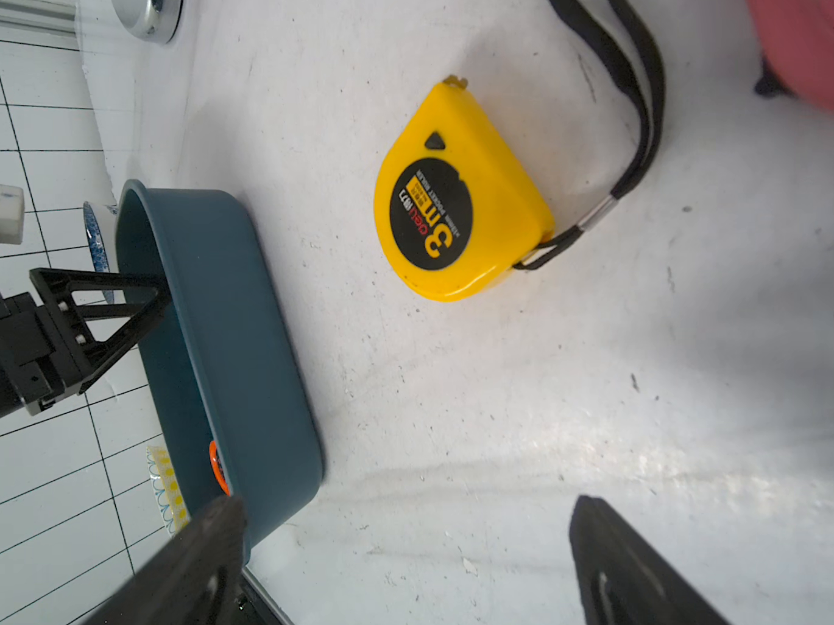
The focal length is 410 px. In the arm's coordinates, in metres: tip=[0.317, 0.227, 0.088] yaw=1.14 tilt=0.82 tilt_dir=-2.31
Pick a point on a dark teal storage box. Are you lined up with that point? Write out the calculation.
Dark teal storage box: at (218, 353)
Where the gripper would land if lowered vertically: (559, 405)
Gap right in the picture ≈ -0.187 m
Gap up in the picture ≈ -0.024 m (measured parallel to the ground, though from here the point appears above the landing spot)
Picture right, in the arm's axes = (cos(yaw), sin(yaw)) = (cos(1.14), sin(1.14)) = (0.418, 0.909)
Picture up, in the arm's axes = (-sin(yaw), cos(yaw)) = (-0.909, 0.418)
Move = gap right × picture right + gap up × picture up = -0.187 × (0.418, 0.909) + (-0.024) × (-0.909, 0.418) = (-0.056, -0.180) m
Goal = tip + move = (0.317, 0.227) + (-0.056, -0.180) = (0.261, 0.047) m
Length of the move = √((-0.056)² + (-0.180)²) = 0.189 m
Lined up (within 0.02 m)? 0.189 ≥ 0.02, so no
